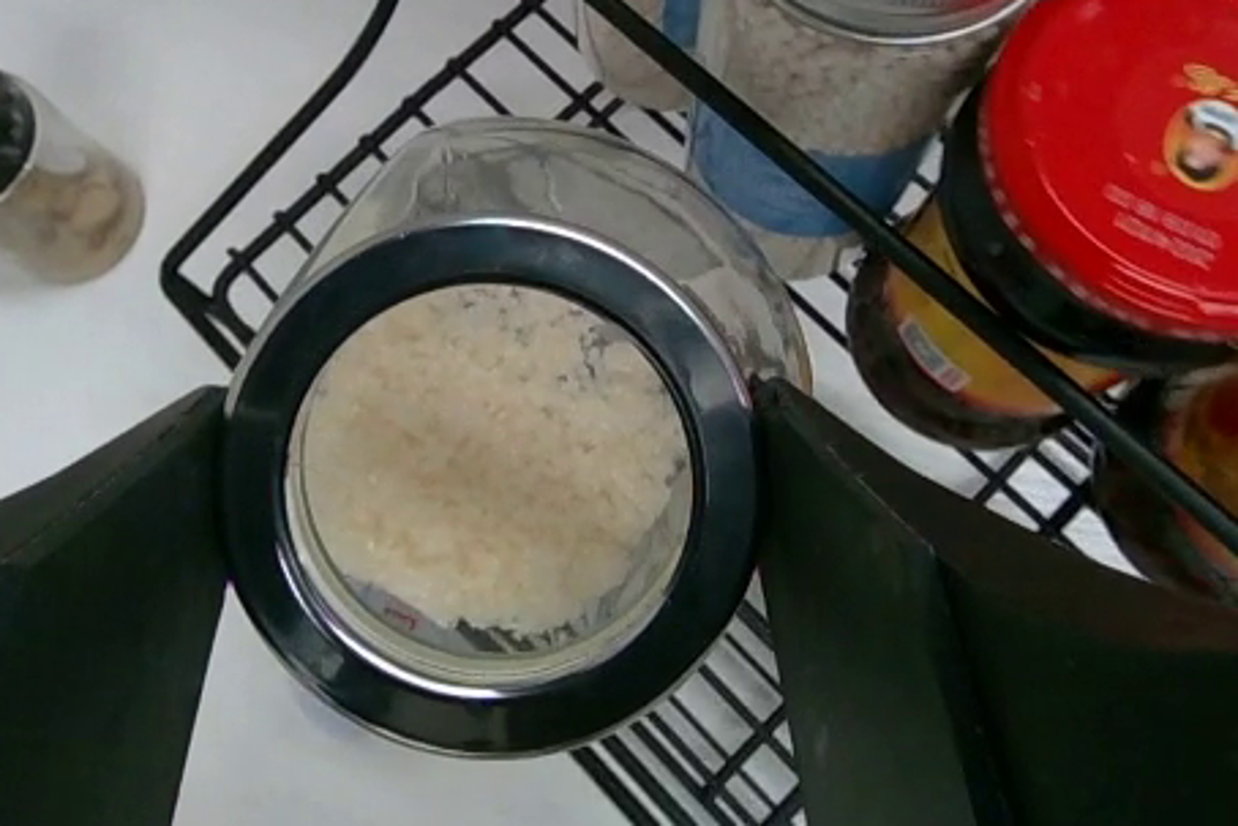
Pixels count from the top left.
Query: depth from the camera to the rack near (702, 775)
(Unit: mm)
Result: 394 millimeters
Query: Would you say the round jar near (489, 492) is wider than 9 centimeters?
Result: no
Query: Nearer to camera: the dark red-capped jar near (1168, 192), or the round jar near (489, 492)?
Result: the round jar
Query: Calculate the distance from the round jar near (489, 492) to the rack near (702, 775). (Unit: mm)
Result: 310 millimeters
